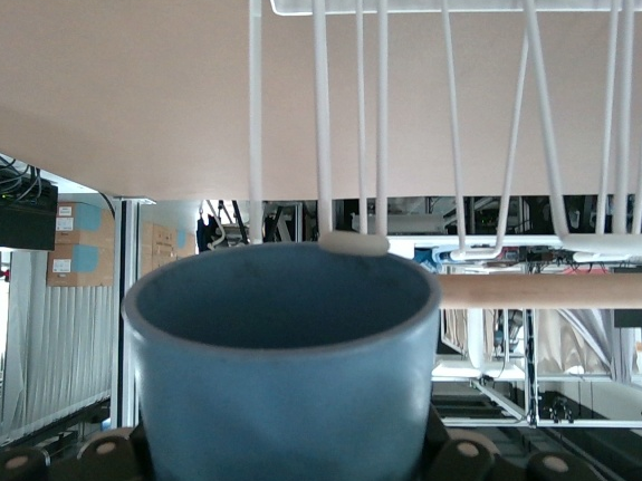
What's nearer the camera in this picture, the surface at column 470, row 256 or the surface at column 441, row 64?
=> Of the two, the surface at column 470, row 256 and the surface at column 441, row 64, the one nearest the camera is the surface at column 470, row 256.
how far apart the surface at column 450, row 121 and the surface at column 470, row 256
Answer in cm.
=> distance from the surface at column 450, row 121 to the surface at column 470, row 256 is roughly 25.6 cm
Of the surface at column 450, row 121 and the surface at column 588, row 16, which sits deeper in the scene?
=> In this photo, of the surface at column 450, row 121 and the surface at column 588, row 16, the more distant one is the surface at column 450, row 121.
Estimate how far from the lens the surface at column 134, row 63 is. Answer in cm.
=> The surface at column 134, row 63 has a depth from the camera of 33.5 cm.
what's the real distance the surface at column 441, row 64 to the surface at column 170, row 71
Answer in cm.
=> Measured in 3D, the distance from the surface at column 441, row 64 to the surface at column 170, row 71 is 21.4 cm.
